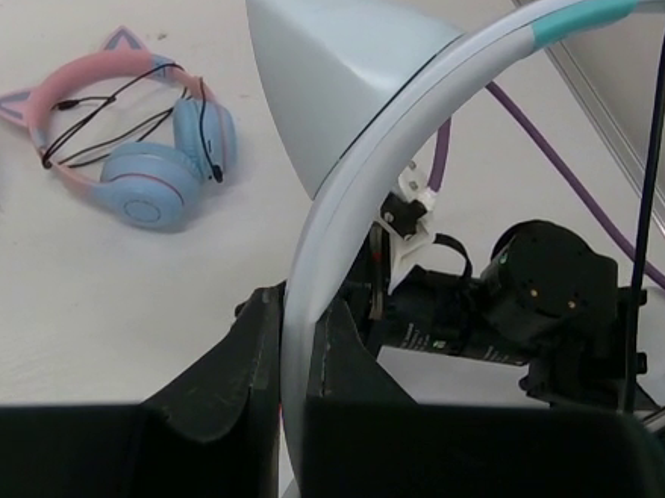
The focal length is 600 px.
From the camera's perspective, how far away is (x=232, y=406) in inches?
3.08

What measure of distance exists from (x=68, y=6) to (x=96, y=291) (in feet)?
1.124

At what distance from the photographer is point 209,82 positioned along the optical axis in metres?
0.666

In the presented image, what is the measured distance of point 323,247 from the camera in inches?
4.83

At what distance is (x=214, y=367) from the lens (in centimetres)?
9.5

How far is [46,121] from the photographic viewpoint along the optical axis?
57.8cm

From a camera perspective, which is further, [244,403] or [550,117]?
[550,117]

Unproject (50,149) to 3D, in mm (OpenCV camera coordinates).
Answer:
(-256, -91, 533)

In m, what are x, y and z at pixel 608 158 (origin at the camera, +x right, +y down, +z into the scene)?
(0.369, -0.122, 0.795)

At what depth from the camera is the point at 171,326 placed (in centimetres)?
54.3

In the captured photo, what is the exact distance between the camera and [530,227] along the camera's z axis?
34.5 centimetres

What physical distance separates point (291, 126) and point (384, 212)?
0.212m

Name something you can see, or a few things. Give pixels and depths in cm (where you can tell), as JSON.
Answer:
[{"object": "pale headband", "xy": [449, 84], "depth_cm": 11.8}, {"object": "thin black cable", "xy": [652, 174]}]

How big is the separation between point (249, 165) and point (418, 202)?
33.1cm

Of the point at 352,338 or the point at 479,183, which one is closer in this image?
the point at 352,338

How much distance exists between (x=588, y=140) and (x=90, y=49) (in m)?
0.634

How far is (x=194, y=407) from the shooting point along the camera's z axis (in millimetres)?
77

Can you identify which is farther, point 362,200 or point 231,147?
point 231,147
